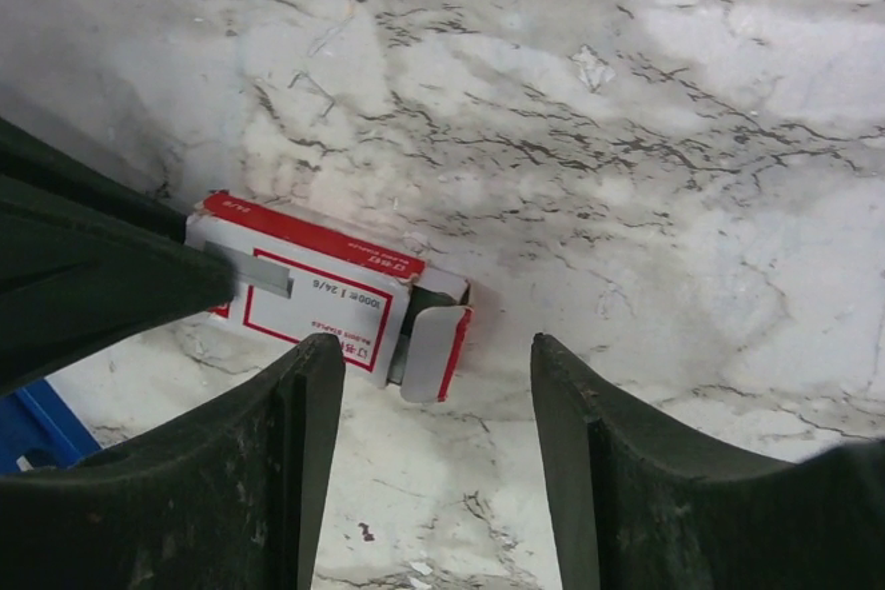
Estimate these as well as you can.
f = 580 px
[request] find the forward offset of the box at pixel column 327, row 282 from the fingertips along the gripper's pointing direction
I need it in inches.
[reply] 0.9 inches
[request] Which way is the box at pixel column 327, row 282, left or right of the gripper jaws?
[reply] left
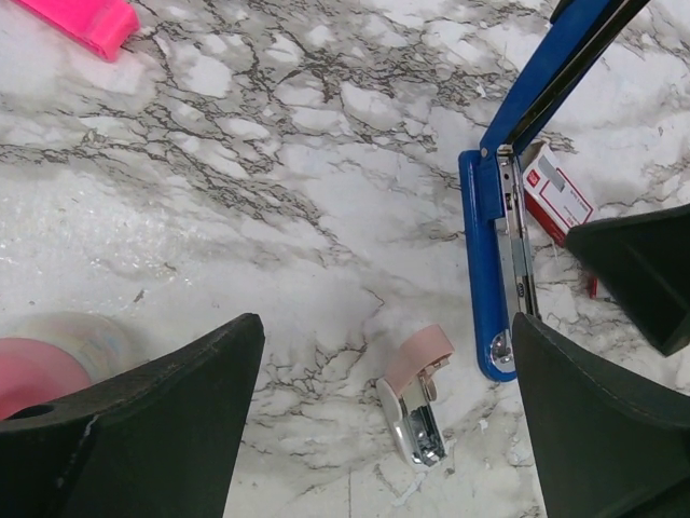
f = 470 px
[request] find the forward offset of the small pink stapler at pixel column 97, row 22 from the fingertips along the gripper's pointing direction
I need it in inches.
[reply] 5.3 inches
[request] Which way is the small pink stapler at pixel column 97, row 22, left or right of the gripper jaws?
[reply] left
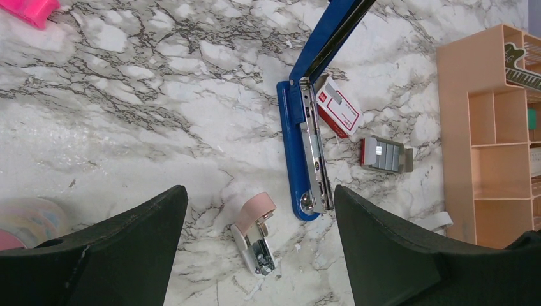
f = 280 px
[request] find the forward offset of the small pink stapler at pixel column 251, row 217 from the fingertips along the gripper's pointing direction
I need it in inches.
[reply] 0.7 inches
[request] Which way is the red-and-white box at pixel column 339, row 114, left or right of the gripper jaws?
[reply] right
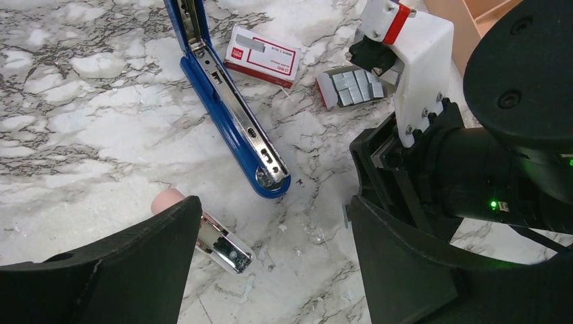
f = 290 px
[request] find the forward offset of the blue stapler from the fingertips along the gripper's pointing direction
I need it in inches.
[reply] 2.9 inches
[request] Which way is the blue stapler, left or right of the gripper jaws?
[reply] left
